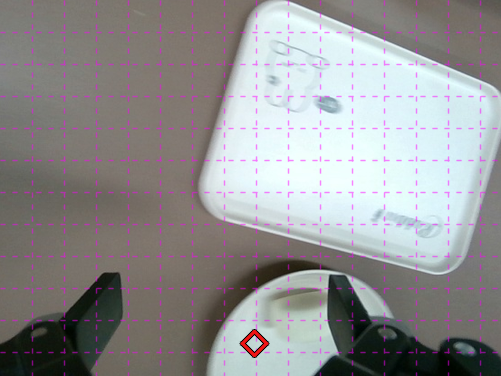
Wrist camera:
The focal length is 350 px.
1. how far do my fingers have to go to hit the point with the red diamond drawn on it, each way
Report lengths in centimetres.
right 1.8; down 13.5; forward 17.4
